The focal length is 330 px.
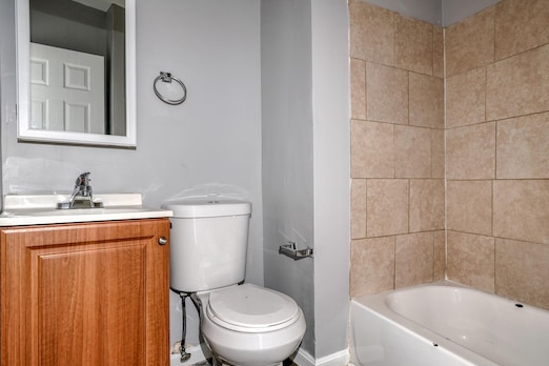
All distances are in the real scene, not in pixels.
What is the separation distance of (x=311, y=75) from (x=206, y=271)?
1.07 metres

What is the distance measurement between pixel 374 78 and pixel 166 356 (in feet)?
5.32

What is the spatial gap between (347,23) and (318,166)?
76 centimetres

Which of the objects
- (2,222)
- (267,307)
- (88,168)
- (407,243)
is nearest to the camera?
(2,222)

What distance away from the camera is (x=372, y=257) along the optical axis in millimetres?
1740

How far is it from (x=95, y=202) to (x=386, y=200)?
1427 mm

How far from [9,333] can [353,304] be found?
53.6 inches

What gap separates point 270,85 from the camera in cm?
193

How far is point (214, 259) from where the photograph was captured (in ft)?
5.24

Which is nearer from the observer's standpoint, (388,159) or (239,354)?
(239,354)

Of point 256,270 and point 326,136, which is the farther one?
point 256,270

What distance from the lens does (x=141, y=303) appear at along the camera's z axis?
1222 millimetres

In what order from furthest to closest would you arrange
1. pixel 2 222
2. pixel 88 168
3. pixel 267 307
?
1. pixel 88 168
2. pixel 267 307
3. pixel 2 222

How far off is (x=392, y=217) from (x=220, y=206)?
945 mm

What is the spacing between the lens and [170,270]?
1605mm

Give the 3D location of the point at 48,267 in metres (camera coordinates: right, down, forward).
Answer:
(-0.70, 0.26, 1.07)

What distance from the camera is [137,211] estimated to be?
1229mm

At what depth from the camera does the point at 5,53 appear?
1.40 meters

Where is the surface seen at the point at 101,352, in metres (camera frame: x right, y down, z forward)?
(-0.58, 0.58, 1.14)

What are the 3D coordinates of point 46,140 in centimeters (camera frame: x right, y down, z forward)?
(-95, -18, 146)

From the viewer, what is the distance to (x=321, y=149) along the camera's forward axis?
63.2 inches

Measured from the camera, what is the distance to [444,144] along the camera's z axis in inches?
78.4
